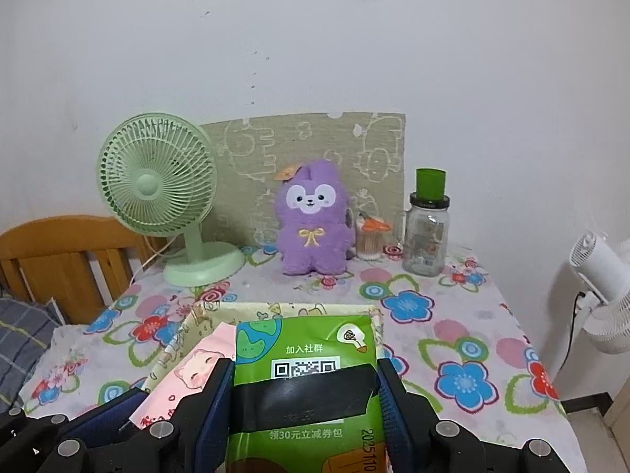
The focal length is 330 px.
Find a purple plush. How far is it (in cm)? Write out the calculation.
Position in the image: (316, 238)
Opposite edges: (279, 218), (345, 216)
Span in the image = sqrt((345 - 279)^2 + (218 - 216)^2) = 66 px
Actual span: about 12.1 cm
Distance = focal length * actual span / span in the image = 330 * 12.1 / 66 = 60.5 cm
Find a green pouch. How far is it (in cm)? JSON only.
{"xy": [292, 459], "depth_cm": 8.8}
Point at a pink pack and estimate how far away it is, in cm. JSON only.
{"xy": [190, 373], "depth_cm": 13.7}
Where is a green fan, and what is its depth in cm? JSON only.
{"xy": [158, 176], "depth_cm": 44.0}
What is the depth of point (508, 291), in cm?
69.7
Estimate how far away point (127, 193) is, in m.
0.45
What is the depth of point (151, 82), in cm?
55.7
